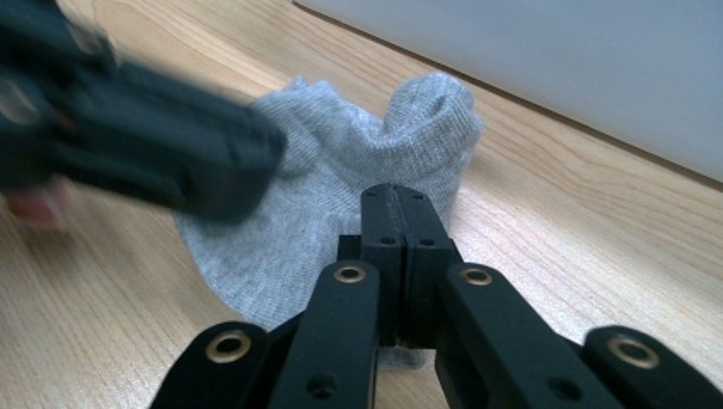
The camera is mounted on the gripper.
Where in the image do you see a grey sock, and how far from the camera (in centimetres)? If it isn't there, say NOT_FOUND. [341, 196], 10.3 cm
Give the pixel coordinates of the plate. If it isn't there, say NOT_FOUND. NOT_FOUND
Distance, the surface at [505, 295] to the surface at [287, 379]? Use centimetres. 3.9 cm
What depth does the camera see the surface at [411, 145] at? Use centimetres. 9.3 cm
